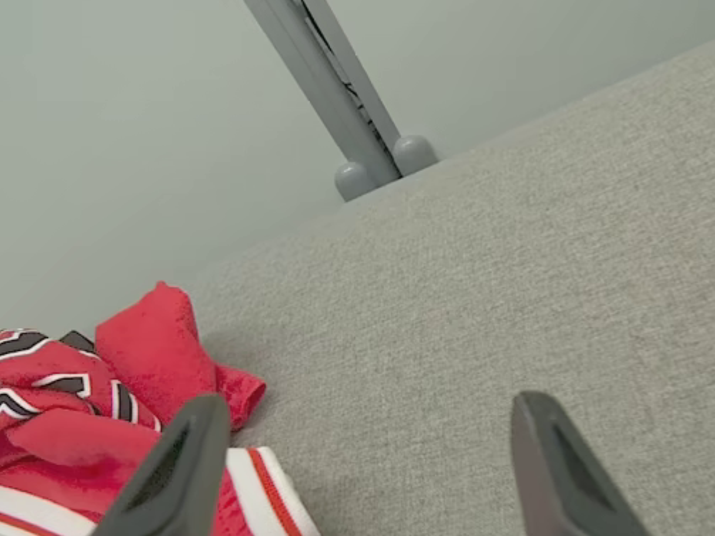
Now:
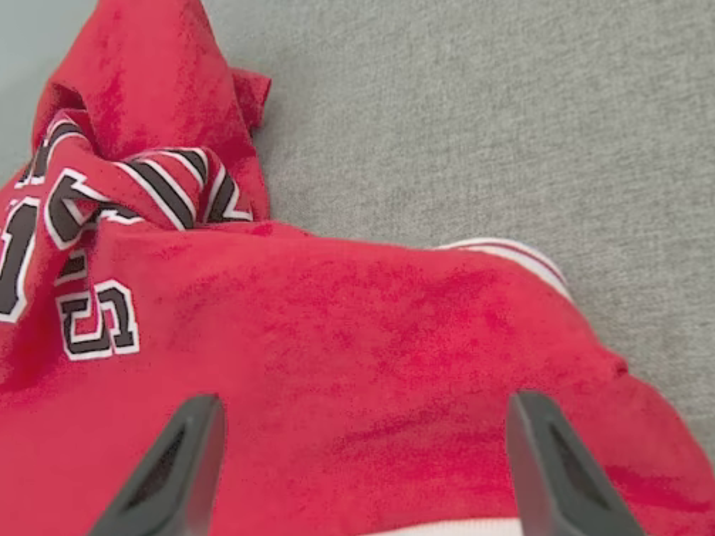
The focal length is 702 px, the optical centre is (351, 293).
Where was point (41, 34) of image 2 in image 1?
[31, 321]
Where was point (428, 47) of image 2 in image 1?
[371, 356]
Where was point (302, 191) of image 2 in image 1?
hidden
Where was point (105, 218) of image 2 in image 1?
moved
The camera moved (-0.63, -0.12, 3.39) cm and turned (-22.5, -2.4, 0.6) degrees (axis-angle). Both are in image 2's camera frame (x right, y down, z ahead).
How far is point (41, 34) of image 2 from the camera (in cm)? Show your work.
In image 1: (31, 321)
Lens distortion: small
With the camera's turn undone = (31, 321) rotated by (22.5, 2.4, -0.6) degrees = (46, 40)
Parallax in y = 40 - 34 = 6 px, too small to triangulate
Estimated depth ≈ 85.6 cm
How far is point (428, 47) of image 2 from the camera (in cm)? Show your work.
In image 1: (371, 356)
Lens distortion: small
With the camera's turn undone = (371, 356) rotated by (22.5, 2.4, -0.6) degrees = (402, 73)
Parallax in x = 402 - 428 = -26 px
Pixels from centre = 402 - 351 = 51 px
Depth = (focal length × move right - pixels from centre × move ahead) / parallax = (702 × (-0.63) - 51 × 3.39) / (-26) = (-442.26 - 172.89) / (-26) = -615.15 / (-26) = 23.7 cm
